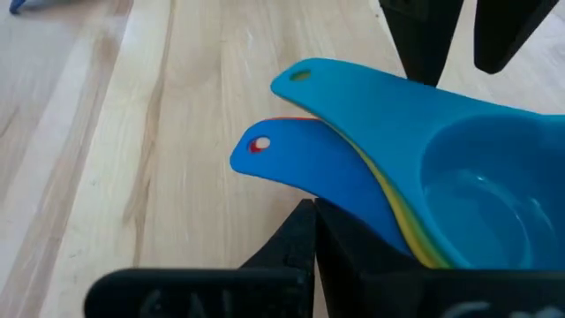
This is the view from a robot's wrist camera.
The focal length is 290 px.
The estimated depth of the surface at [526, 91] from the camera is 19.1cm.
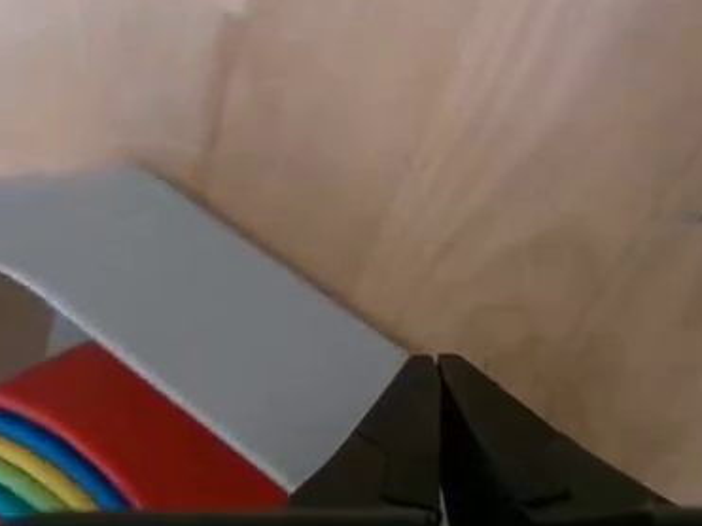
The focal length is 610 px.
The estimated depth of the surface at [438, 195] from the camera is 12.6cm.
